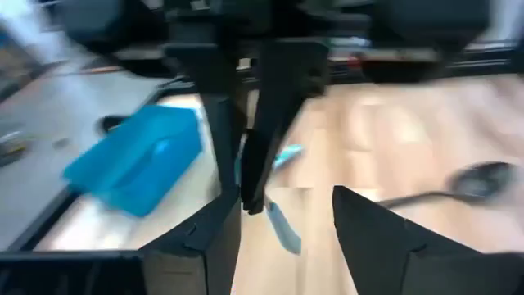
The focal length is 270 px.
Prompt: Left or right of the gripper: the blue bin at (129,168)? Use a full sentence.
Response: From the hand's current position, the blue bin at (129,168) is to the left.

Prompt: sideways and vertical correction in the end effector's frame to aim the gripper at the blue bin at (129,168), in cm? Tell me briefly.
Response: You'd move 24.1 cm left and 12.8 cm down.

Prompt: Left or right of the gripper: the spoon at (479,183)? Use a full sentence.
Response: From the hand's current position, the spoon at (479,183) is to the right.

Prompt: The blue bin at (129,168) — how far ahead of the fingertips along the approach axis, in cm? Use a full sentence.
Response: The remaining forward travel before the fingers are even with the blue bin at (129,168) is 31.6 cm.

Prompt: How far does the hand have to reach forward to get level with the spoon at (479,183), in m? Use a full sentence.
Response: The approach depth from the fingertips to the spoon at (479,183) is about 0.166 m.

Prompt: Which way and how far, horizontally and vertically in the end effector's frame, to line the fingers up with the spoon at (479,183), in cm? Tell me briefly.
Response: Go 22.8 cm right and 7.9 cm down.

